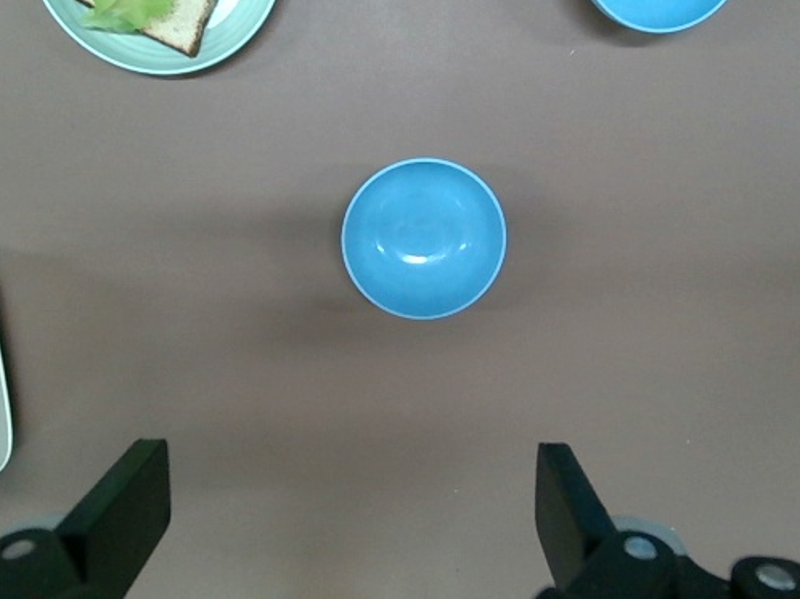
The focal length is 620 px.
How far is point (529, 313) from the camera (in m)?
0.576
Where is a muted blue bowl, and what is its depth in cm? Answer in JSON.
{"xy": [424, 238], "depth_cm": 54.5}
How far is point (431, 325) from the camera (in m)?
0.573
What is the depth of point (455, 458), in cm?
60.2
